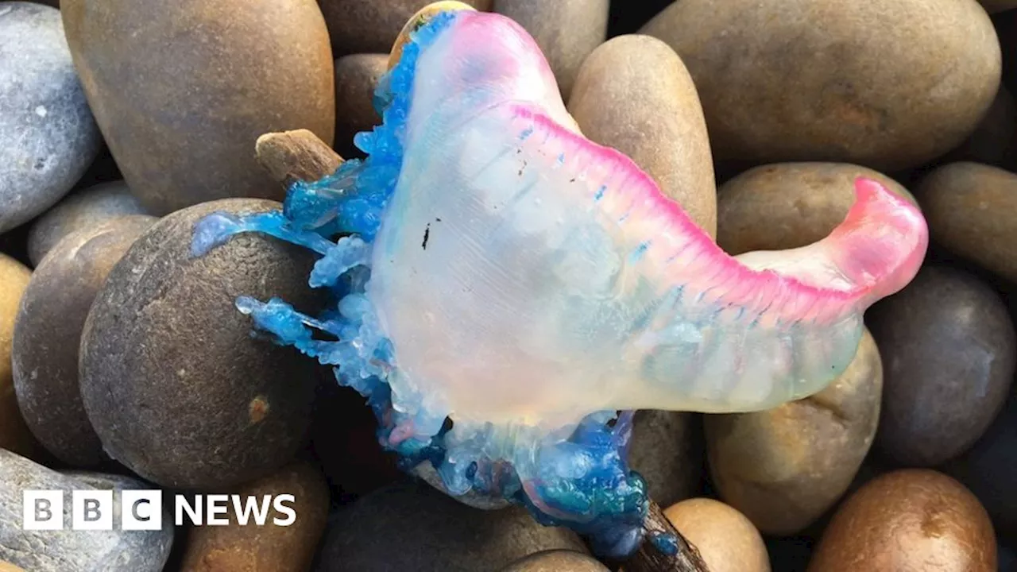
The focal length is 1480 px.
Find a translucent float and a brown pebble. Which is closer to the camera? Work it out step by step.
Translucent float: pixel (549, 286), depth: about 28.8 cm
Brown pebble: pixel (62, 335), depth: about 33.3 cm
Compare the depths: 28.8 < 33.3
Answer: translucent float
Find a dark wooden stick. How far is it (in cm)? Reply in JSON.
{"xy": [296, 156], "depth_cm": 32.7}
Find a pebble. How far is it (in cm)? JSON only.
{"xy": [197, 355], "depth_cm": 30.8}
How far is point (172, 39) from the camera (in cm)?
35.6
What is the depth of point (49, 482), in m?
0.33
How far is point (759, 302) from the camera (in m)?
0.29
